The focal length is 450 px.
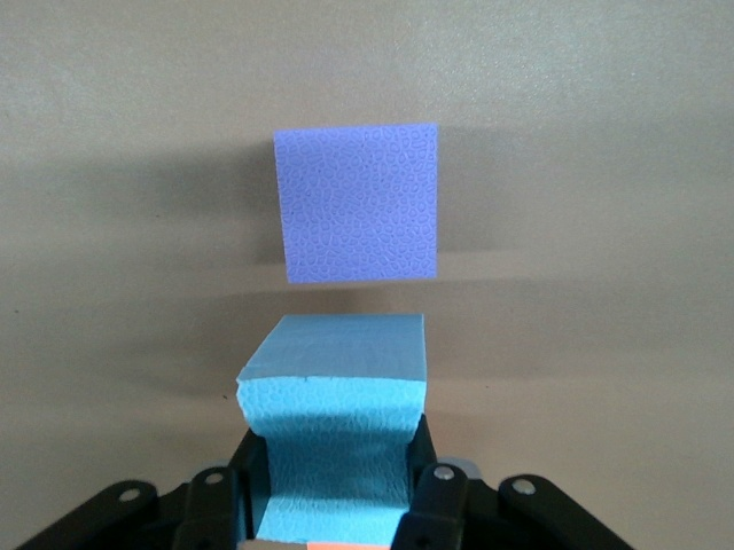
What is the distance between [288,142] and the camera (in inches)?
6.24

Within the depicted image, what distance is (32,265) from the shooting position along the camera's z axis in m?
0.242

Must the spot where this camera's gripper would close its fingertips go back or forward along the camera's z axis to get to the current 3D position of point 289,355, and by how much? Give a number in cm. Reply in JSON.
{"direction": "back", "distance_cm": 2.0}

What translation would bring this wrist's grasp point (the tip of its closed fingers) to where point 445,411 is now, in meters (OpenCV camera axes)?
(0.057, 0.022, 0.105)

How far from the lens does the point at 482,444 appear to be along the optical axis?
0.277 meters

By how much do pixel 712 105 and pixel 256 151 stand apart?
0.222 m

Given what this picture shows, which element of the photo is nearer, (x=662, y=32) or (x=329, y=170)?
(x=329, y=170)

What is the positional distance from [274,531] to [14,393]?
0.226 meters

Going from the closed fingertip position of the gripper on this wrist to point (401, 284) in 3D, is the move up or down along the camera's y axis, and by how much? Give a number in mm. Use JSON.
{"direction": "up", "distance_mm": 55}

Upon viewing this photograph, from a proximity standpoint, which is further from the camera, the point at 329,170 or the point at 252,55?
the point at 252,55

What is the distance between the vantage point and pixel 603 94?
0.689 feet

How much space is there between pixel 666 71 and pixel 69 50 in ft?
0.922

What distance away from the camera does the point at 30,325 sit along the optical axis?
0.834ft

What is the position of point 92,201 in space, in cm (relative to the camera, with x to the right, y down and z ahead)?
(-14.5, -4.0, 23.0)

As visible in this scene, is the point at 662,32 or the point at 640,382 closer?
the point at 662,32

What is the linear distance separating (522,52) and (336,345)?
16.1 centimetres

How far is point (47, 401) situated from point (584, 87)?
349mm

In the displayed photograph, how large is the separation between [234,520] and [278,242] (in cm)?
15.9

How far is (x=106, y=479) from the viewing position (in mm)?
290

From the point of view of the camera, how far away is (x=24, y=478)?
0.952 feet

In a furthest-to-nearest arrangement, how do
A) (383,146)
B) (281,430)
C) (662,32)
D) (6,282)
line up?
1. (6,282)
2. (662,32)
3. (383,146)
4. (281,430)

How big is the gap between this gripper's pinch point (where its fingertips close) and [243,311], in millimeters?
112

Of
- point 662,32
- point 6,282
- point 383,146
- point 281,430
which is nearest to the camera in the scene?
point 281,430

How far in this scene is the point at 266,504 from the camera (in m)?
0.141

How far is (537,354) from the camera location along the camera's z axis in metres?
0.256

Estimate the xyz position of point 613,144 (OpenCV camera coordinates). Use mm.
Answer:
(120, -65, 217)

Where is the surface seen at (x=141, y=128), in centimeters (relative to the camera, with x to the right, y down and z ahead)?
(-11.3, -7.3, 21.8)
